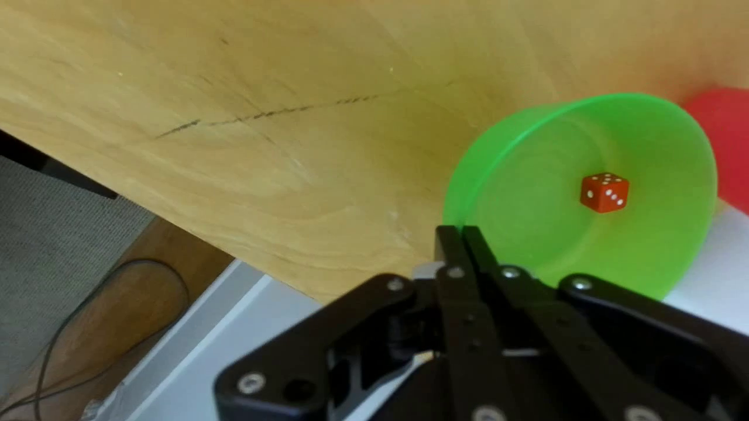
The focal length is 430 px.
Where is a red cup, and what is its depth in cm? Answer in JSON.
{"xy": [722, 140], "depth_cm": 24.3}
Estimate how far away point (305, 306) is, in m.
0.856
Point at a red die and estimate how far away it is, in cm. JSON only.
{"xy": [605, 193], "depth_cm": 22.0}
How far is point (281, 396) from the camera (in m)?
0.084
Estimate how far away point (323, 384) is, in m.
0.086
